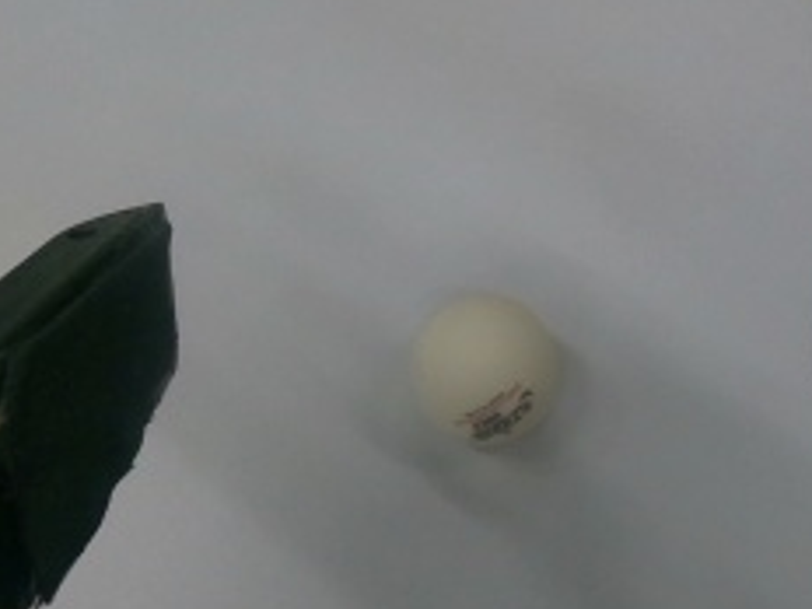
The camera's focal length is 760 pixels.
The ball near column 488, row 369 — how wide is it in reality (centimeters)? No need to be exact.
4 centimeters
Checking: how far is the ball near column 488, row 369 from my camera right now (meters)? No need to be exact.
0.19 meters
